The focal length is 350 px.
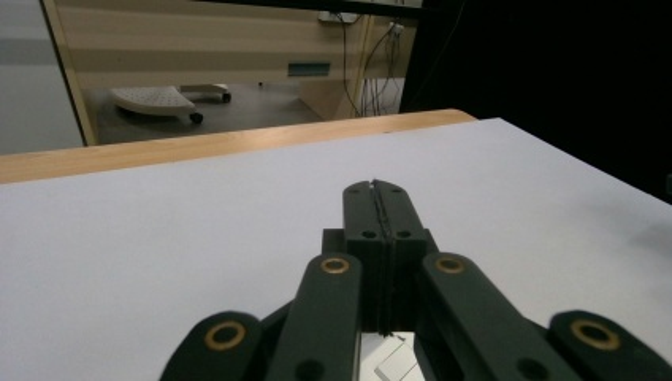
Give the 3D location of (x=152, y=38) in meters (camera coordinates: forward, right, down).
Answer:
(1.219, -0.655, -0.542)

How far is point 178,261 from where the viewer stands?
27.7 cm

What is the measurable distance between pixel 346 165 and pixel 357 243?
36.6cm

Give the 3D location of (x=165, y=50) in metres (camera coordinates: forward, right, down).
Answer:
(1.262, -0.630, -0.519)

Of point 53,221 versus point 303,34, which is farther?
point 303,34

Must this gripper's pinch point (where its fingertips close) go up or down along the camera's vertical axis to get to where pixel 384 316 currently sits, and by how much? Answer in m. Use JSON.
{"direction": "down", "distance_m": 0.023}

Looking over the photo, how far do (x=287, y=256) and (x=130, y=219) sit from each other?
0.477 ft

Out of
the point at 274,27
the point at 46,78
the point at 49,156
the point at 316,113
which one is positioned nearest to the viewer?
the point at 49,156

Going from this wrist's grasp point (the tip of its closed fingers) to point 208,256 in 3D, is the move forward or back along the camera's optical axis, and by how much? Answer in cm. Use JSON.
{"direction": "forward", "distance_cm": 17.2}

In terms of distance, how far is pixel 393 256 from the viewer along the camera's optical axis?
79mm

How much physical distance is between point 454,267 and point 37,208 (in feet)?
1.208

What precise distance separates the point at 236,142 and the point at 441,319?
0.460 meters

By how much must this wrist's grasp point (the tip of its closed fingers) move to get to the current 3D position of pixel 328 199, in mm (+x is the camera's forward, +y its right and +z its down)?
(265, -18, 2)

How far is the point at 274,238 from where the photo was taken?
315 millimetres

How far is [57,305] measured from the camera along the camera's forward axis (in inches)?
9.09

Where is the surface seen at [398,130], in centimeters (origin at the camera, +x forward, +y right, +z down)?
(59.7, 10.8, -10.4)

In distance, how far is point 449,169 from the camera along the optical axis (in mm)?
479

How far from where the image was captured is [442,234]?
357 mm

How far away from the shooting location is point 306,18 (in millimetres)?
1449

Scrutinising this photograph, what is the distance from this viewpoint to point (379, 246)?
7.9 cm

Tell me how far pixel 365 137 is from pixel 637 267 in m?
0.356

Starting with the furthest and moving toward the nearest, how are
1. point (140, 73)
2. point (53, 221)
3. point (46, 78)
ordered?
point (140, 73) > point (46, 78) > point (53, 221)

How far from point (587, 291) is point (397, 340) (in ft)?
0.713

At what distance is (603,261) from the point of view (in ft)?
1.175

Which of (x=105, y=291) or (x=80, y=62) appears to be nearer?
(x=105, y=291)

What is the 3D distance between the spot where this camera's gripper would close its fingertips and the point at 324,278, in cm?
4.8

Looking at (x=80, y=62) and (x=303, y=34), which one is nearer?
(x=80, y=62)
